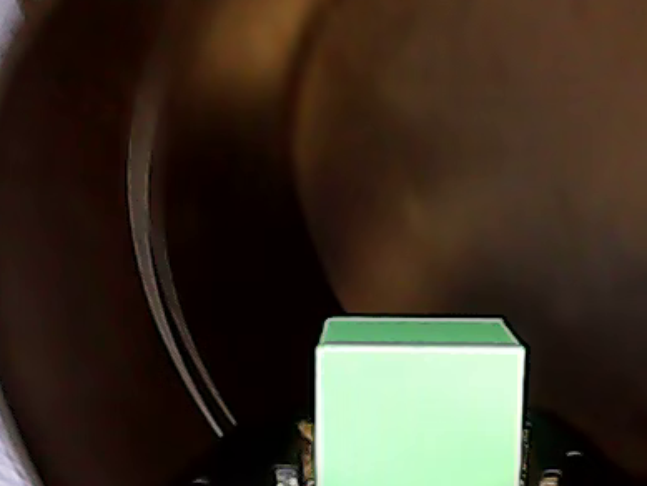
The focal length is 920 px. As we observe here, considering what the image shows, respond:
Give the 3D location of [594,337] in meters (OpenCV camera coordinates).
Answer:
(0.062, 0.021, 0.201)

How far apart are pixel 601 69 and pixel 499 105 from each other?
0.079 ft

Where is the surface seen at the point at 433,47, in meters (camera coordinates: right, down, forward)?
(0.024, -0.043, 0.196)

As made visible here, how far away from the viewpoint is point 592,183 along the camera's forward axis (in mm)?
192

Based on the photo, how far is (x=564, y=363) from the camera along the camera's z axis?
0.20m

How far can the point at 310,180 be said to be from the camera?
21.4 centimetres

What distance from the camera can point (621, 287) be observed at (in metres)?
0.20

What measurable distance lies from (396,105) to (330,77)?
16 millimetres

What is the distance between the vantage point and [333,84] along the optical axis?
0.20m

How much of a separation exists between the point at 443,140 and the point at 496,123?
0.042 feet

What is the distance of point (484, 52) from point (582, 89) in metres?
0.02

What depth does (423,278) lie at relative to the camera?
8.33 inches

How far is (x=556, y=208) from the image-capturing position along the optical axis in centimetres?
19.6

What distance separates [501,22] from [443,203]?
44 mm

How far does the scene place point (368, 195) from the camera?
0.21 meters

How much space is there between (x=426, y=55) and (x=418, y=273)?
0.166 ft

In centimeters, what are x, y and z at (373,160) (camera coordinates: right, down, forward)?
(1.1, -1.9, 20.8)

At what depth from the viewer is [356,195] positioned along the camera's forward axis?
0.696ft
